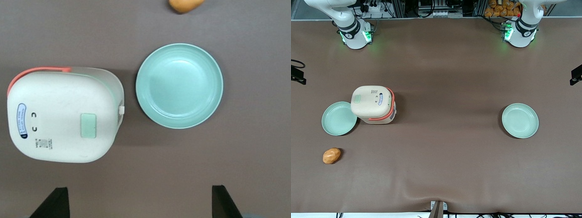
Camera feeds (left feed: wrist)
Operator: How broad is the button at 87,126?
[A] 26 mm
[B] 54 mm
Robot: [A] 26 mm
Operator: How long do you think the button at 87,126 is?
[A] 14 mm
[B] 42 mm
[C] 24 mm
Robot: [B] 42 mm
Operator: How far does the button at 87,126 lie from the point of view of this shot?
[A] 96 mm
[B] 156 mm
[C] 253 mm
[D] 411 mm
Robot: [D] 411 mm
